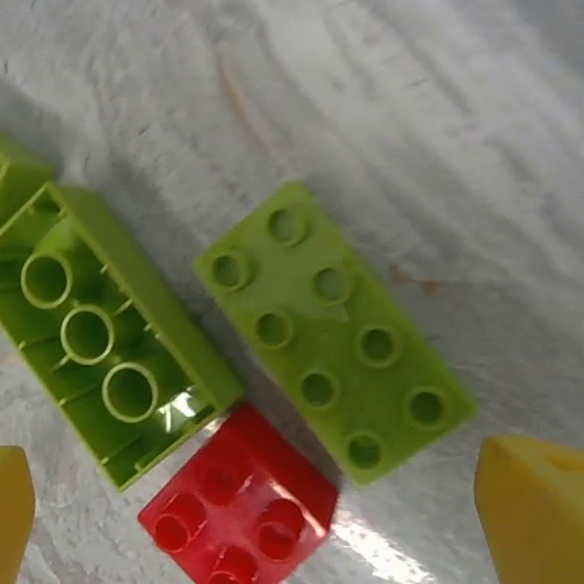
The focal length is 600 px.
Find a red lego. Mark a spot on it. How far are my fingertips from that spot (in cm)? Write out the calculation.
Where the fingertips would meet: at (253, 468), depth ~ 9.3 cm
Red lego: at (238, 502), depth ~ 12.6 cm
Forward = object depth - fingertip depth = 12.6 - 9.3 = 3.3 cm
Right of the fingertips ~ -0.3 cm
Down from the fingertips ~ 2.0 cm
Straight-line distance = sqrt(forward**2 + right**2 + down**2) = sqrt(3.3**2 + (-0.3)**2 + 2.0**2) = 3.9 cm
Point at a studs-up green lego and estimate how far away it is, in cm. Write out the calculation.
Location: (336, 326)
Edge pixels: (241, 221), (419, 449)
Span in the image = sqrt((419 - 241)**2 + (449 - 221)**2) = 289 px
Physical span ~ 6.2 cm
Distance from the camera = focal length * physical span / span in the image = 600 * 6.2 / 289 = 12.9 cm
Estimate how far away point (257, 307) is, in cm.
13.3
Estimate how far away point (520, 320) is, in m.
0.129
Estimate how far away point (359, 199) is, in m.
0.137
